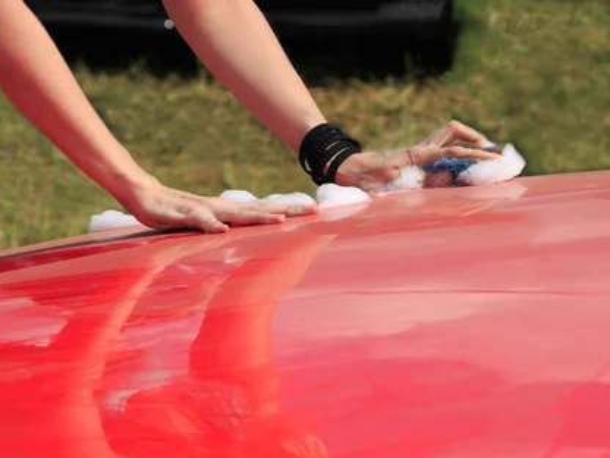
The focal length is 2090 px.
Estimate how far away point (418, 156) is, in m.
1.882
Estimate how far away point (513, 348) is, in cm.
127.4
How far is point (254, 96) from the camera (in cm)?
200.6
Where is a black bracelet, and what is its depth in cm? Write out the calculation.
Pixel: (326, 151)
Edge pixels: (307, 172), (343, 132)
Size in pixels = sqrt((343 - 307)^2 + (172 - 132)^2) = 54 px
Actual size: about 5.0 cm
Depth = focal length * actual size / size in pixels = 2090 * 5.0 / 54 = 193.5 cm
